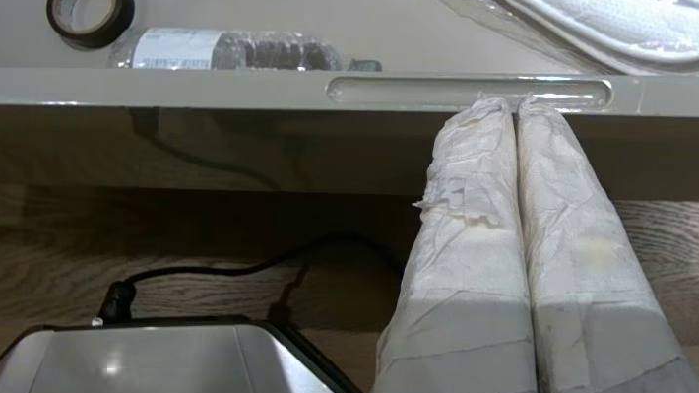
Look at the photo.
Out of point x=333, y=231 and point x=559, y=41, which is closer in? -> point x=559, y=41
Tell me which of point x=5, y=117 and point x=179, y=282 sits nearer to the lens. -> point x=5, y=117
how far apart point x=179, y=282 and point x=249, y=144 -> 629 mm
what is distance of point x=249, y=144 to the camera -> 326 mm
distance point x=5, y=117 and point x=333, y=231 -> 582 mm
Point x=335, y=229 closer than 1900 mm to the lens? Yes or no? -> yes
